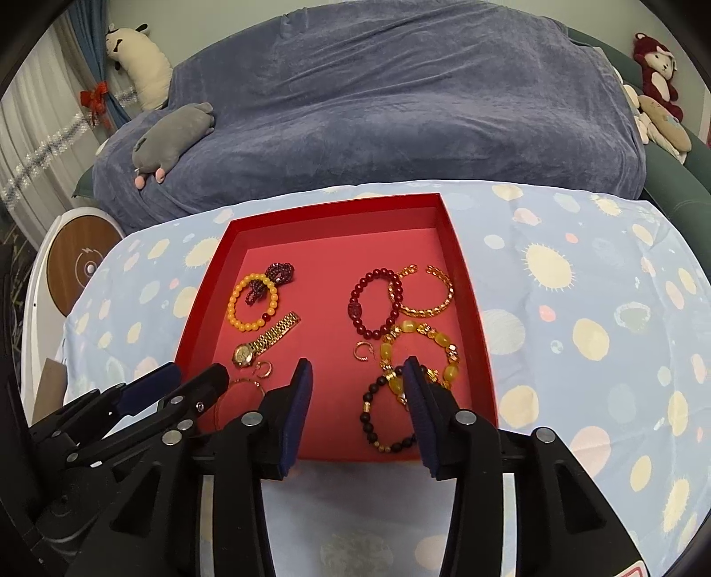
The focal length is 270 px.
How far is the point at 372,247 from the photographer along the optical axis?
29.7 cm

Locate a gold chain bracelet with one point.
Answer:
[444, 292]

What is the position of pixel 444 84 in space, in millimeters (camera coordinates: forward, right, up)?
(743, 319, 783)

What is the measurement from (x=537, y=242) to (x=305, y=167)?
2.191 ft

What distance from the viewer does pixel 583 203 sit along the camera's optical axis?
0.299 m

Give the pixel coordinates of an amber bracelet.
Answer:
[439,339]

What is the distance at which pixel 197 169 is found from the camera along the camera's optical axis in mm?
766

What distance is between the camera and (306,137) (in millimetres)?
700

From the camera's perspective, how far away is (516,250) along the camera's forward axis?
26.5cm

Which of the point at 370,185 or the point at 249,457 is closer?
the point at 249,457

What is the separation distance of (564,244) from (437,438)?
1.023ft

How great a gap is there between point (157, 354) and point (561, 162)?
1051 millimetres

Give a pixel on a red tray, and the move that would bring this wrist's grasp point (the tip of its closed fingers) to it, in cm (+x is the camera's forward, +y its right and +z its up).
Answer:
[337,208], offset (15.4, -2.2, 13.3)

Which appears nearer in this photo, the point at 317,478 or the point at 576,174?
the point at 317,478

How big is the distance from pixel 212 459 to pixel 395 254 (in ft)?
0.832

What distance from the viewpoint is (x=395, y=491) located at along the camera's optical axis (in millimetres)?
158

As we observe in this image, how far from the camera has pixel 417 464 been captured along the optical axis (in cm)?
16.7

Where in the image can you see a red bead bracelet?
[362, 328]

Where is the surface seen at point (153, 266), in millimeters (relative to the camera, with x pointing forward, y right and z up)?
(369, -341, 54)

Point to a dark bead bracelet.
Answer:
[368, 420]

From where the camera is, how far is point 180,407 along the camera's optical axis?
93 millimetres

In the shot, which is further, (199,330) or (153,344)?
(153,344)
